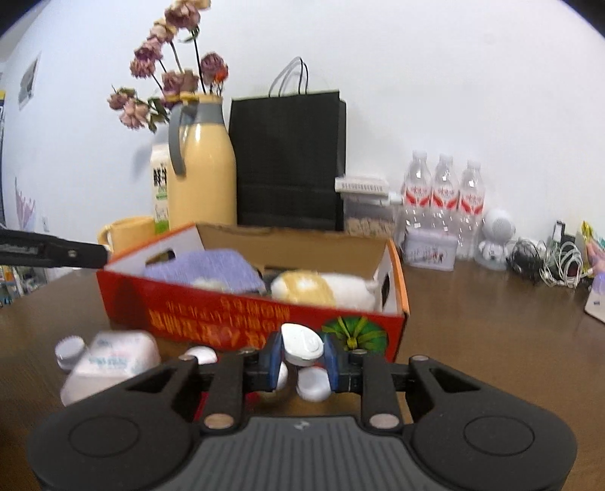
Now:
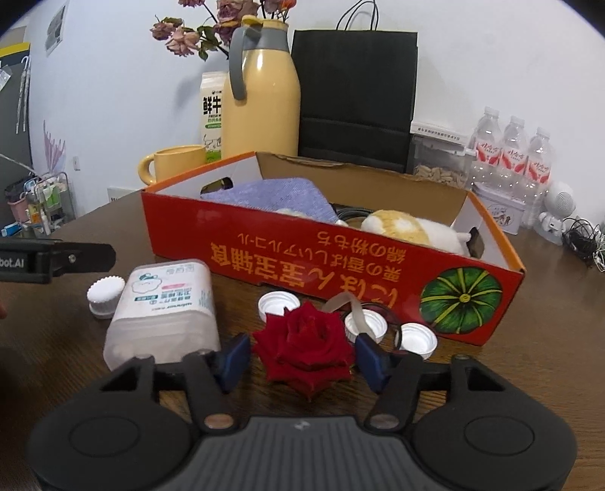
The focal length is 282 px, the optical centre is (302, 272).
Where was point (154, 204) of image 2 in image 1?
[106, 281]
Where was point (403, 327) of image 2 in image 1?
[302, 369]
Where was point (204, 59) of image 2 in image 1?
[154, 131]
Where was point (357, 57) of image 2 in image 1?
[287, 122]
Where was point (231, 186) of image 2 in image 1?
[173, 257]
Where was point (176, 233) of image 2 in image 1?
[123, 303]
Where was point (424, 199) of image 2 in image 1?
[346, 253]
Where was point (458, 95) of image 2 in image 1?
[387, 143]
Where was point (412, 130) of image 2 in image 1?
[337, 188]
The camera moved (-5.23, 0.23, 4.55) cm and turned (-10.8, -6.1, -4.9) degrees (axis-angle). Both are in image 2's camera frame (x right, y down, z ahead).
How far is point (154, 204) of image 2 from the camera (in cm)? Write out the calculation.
Match in image 1: (106, 281)
Lens distortion: too large to triangulate
Estimated depth: about 22.9 cm
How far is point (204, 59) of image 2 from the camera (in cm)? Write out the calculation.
Match in image 1: (154, 131)
Lens distortion: too large to triangulate
Estimated depth: about 44.7 cm
